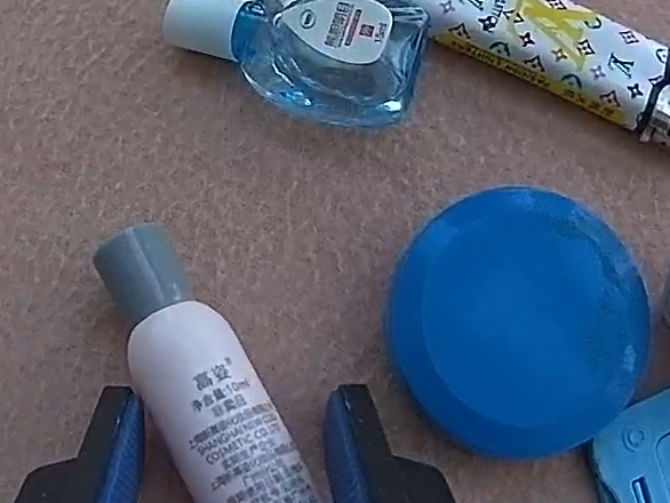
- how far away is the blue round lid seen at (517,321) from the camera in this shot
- About 0.116 metres
